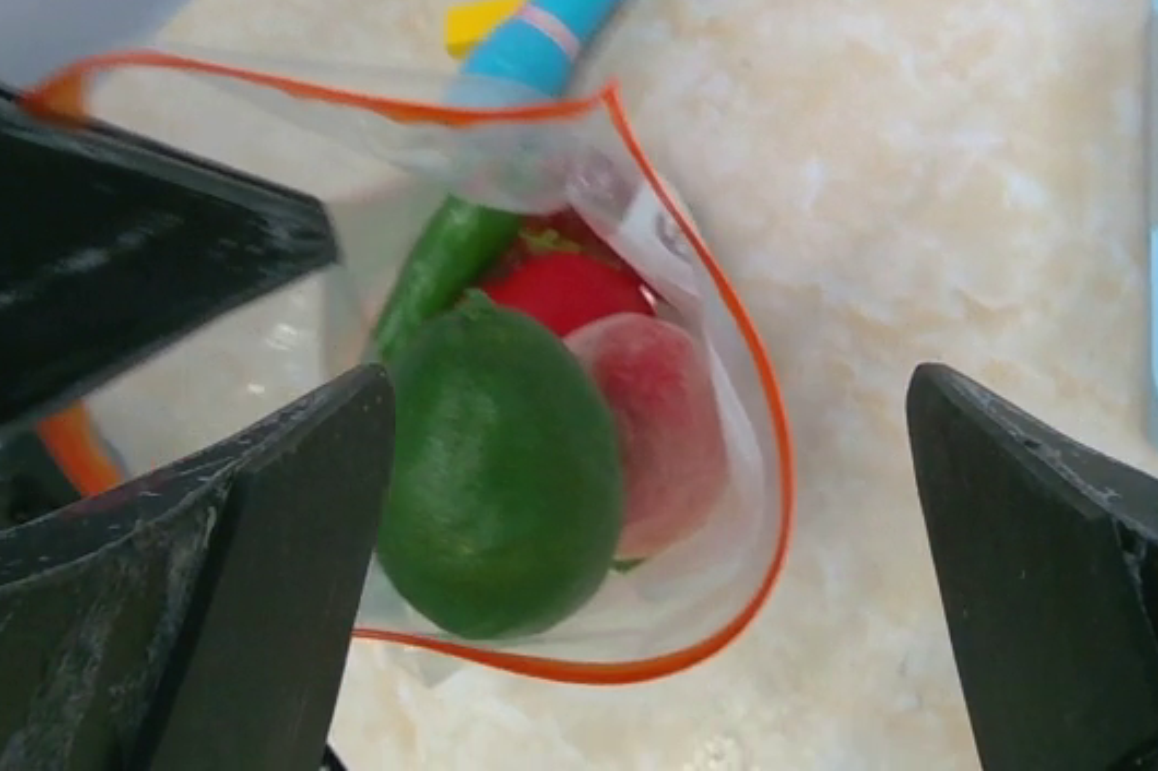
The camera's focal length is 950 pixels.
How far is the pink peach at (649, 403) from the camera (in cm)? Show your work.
Actual size ≈ 6.7 cm
Edge pixels: (626, 313), (684, 538)
Size in the image = √((684 - 626)² + (538 - 313)²) = 232 px
Distance = focal length × actual size / size in the image = 950 × 6.7 / 232 = 27.4 cm
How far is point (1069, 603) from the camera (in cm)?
9.0
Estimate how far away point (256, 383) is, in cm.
44.5
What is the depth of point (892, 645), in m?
0.34
